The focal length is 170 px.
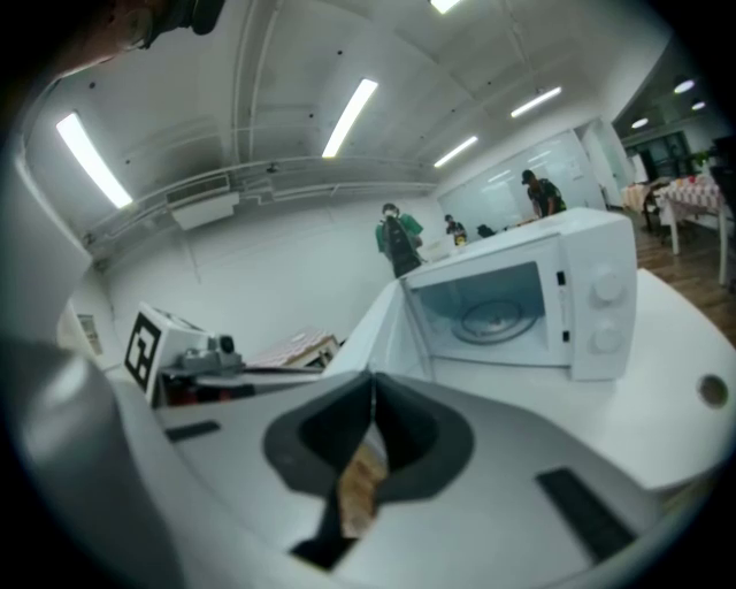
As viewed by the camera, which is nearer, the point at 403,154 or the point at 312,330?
the point at 312,330

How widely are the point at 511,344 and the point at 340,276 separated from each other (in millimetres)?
3084

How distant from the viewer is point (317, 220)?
3.180 meters

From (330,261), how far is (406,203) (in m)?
2.977

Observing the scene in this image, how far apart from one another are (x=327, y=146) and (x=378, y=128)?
6.343 feet

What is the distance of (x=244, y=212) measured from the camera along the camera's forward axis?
2.480 meters

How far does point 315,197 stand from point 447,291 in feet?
11.698

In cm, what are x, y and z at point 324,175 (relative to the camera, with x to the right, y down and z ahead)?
(-96.8, -231.6, 311.1)

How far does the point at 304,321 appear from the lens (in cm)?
275.3

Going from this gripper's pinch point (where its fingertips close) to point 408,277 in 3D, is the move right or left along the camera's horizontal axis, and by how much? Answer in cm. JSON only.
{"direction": "right", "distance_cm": 9.8}

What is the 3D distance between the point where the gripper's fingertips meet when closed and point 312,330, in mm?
1686

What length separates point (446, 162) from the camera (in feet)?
14.550

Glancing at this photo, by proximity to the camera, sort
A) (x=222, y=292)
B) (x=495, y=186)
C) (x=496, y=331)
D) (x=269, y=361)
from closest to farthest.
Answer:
(x=496, y=331) < (x=269, y=361) < (x=222, y=292) < (x=495, y=186)

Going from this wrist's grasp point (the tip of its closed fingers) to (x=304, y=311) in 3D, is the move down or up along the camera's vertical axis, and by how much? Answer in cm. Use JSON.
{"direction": "down", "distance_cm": 33.0}

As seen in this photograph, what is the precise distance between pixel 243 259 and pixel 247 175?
1367 mm

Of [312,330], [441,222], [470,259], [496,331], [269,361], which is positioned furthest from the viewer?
[441,222]

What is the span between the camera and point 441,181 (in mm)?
4831

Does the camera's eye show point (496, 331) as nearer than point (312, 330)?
Yes

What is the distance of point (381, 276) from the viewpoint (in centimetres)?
370.2

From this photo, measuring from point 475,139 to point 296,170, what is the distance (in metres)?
3.907

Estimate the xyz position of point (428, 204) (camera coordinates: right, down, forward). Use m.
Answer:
(1.821, -2.735, 5.143)

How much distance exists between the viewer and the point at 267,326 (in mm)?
2447

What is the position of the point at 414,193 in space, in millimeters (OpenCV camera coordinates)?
(1312, -2933, 4891)

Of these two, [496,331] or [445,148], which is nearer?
[496,331]

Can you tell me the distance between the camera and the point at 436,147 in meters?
4.052

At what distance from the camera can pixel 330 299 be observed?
3.057 m

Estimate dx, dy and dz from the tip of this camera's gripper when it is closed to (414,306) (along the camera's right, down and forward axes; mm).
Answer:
(116, -6, 330)
